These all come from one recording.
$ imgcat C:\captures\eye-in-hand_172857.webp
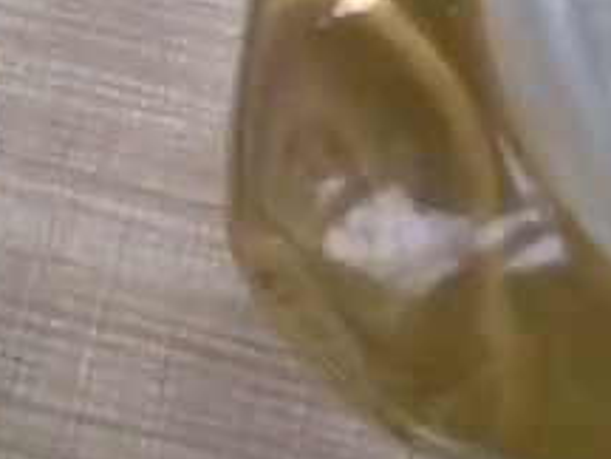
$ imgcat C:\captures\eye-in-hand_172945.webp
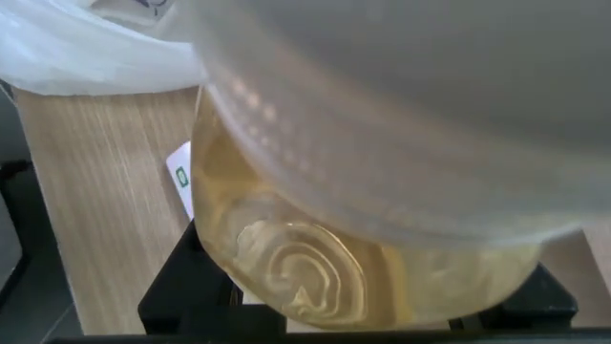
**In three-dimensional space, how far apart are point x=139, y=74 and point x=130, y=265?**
0.161 m

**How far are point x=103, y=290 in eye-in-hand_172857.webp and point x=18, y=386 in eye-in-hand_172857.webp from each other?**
0.026 m

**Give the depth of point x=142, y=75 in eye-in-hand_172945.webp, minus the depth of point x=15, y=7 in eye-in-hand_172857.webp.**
0.069 m

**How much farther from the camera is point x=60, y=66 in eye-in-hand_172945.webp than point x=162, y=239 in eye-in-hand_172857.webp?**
0.039 m

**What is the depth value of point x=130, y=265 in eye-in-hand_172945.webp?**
0.262 m

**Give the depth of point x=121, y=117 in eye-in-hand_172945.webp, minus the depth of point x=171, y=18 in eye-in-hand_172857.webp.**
0.092 m

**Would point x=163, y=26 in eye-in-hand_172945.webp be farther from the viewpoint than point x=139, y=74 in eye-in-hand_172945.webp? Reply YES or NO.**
YES

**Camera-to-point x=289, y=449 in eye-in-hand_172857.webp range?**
0.198 m

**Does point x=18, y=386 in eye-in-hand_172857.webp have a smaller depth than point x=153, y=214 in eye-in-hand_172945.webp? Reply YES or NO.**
YES

